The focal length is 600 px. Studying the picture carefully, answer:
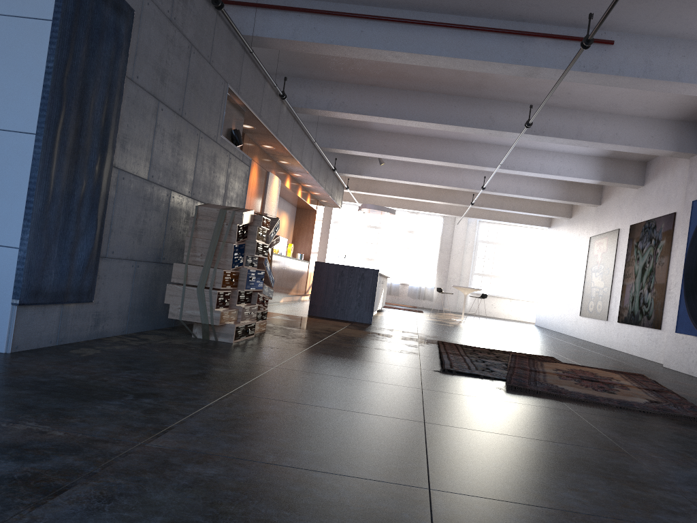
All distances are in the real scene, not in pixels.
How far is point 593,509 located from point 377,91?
28.7 ft

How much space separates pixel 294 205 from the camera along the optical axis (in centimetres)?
1582

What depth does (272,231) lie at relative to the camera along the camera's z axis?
6.55 meters

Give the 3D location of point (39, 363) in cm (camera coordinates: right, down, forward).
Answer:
(-194, 51, 349)

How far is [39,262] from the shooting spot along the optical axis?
12.4 ft

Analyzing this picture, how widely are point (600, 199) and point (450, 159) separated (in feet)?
16.2

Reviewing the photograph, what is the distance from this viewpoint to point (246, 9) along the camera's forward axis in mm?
7264

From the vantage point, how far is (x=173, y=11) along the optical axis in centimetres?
523

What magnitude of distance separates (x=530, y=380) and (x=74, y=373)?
12.3 feet

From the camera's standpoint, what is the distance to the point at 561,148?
12.4 meters

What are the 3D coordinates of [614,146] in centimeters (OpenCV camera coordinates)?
(394, -210, 990)

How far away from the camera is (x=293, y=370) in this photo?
4471mm

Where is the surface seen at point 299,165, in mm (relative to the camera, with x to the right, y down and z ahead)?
(-1407, -2051, 11291)

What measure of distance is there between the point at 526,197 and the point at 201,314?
11998 millimetres

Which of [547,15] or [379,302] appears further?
[379,302]

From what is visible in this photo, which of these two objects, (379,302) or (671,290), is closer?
(671,290)

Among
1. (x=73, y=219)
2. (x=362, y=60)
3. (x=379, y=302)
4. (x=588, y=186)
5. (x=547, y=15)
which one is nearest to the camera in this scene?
(x=73, y=219)

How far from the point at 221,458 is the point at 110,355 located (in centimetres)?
217

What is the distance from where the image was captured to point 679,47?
691 cm

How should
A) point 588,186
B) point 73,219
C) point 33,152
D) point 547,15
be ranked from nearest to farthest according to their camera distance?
point 33,152
point 73,219
point 547,15
point 588,186

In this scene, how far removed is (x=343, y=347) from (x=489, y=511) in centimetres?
436

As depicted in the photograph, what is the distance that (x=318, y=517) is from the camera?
1.82 metres

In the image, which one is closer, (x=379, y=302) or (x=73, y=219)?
(x=73, y=219)
